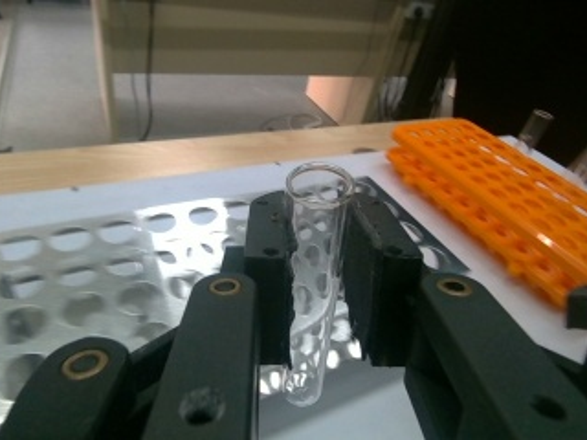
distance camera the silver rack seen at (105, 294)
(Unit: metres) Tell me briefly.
Close to 0.17 m.
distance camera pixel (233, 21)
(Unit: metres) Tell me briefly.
Close to 1.40 m.
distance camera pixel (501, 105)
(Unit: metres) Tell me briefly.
Close to 1.30 m.
